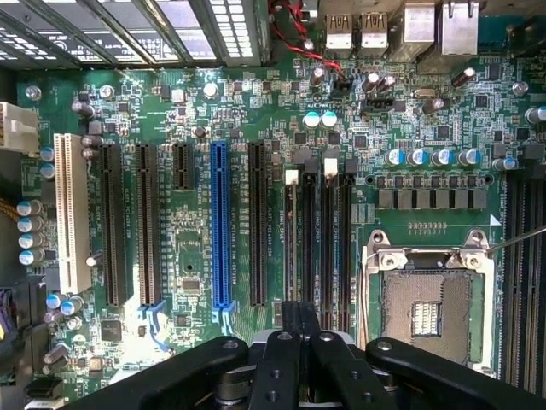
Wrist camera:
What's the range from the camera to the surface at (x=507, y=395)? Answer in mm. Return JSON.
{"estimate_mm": 76}

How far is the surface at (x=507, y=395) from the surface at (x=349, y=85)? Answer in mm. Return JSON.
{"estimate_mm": 140}

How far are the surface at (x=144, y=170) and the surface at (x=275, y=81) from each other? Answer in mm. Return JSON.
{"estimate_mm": 87}

